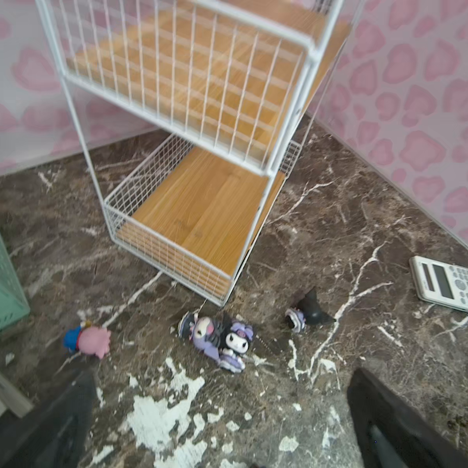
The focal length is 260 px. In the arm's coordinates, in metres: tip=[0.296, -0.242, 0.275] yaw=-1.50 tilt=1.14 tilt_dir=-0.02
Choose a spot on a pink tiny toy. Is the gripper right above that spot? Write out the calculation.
Pink tiny toy: at (89, 340)
Going straight down, the gripper lands at: (177, 428)
Offset right in the picture ~ -0.112 m
Offset up in the picture ~ 0.078 m
Picture right, in the arm's axes = (cos(yaw), sin(yaw)) = (cos(-1.50), sin(-1.50)) = (0.071, -0.997)
Picture up, in the arm's axes = (-sin(yaw), cos(yaw)) = (0.997, 0.071)
Move = offset right * picture right + offset up * picture up = -0.112 * (0.071, -0.997) + 0.078 * (0.997, 0.071) = (0.070, 0.117) m
Goal = tip + move = (0.296, -0.242) + (0.070, 0.117) = (0.366, -0.125) m
Length of the move = sqrt(0.070**2 + 0.117**2) = 0.136 m
Lined up (within 0.02 m)? 0.136 >= 0.02, so no
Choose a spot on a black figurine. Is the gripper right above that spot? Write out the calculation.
Black figurine: at (307, 314)
Going straight down, the gripper lands at: (177, 428)
Offset right in the picture ~ 0.167 m
Offset up in the picture ~ 0.122 m
Picture right, in the arm's axes = (cos(yaw), sin(yaw)) = (cos(-1.50), sin(-1.50)) = (0.071, -0.997)
Picture up, in the arm's axes = (-sin(yaw), cos(yaw)) = (0.997, 0.071)
Move = offset right * picture right + offset up * picture up = 0.167 * (0.071, -0.997) + 0.122 * (0.997, 0.071) = (0.133, -0.158) m
Goal = tip + move = (0.296, -0.242) + (0.133, -0.158) = (0.429, -0.400) m
Length of the move = sqrt(0.133**2 + (-0.158)**2) = 0.207 m
Lined up (within 0.02 m)? 0.207 >= 0.02, so no
